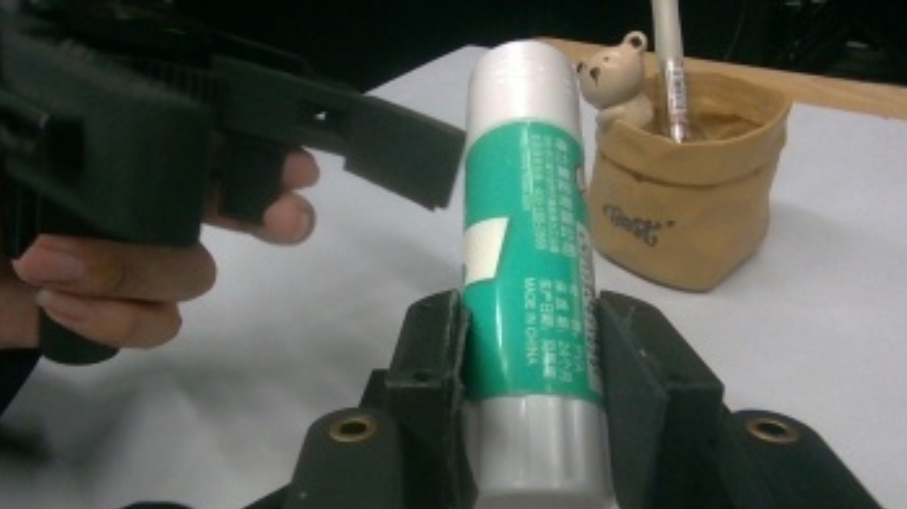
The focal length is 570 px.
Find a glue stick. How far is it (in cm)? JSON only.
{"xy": [531, 409], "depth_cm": 7.5}
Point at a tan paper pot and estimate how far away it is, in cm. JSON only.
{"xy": [677, 193], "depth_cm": 23.2}
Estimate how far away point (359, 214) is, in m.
0.370
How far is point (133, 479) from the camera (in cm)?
23.6
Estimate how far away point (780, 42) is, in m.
1.521
